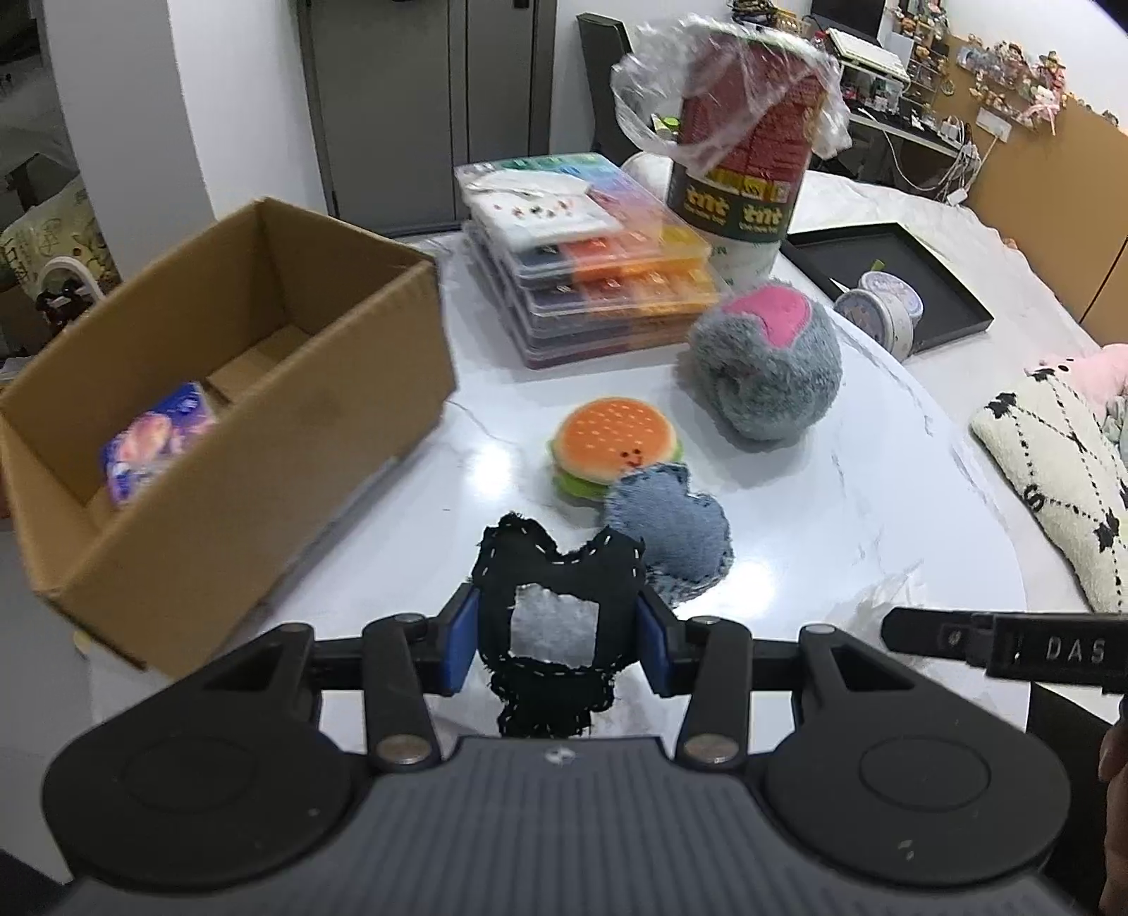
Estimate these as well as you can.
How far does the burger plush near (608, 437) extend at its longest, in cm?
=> Maybe 5.9 centimetres.
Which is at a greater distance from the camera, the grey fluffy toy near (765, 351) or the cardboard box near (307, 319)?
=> The cardboard box lies farther out.
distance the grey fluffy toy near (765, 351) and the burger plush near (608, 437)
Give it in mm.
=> About 87 millimetres apart.
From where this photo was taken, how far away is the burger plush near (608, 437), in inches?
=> Its depth is about 9.4 inches.
